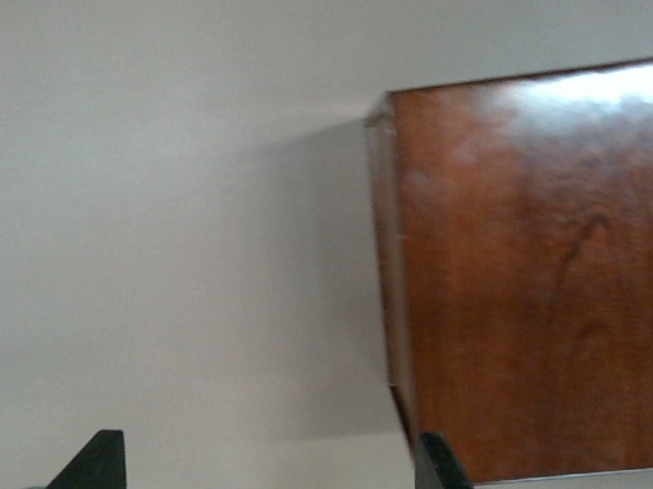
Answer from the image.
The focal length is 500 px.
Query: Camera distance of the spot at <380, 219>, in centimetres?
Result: 53.8 cm
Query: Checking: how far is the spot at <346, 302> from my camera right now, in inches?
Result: 24.7 in
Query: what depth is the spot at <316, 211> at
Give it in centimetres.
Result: 60.9 cm
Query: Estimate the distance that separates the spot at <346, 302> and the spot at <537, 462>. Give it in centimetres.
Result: 27.8 cm
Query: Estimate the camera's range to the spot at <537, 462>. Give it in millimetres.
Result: 434 mm
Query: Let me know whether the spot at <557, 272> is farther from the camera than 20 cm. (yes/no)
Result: Yes
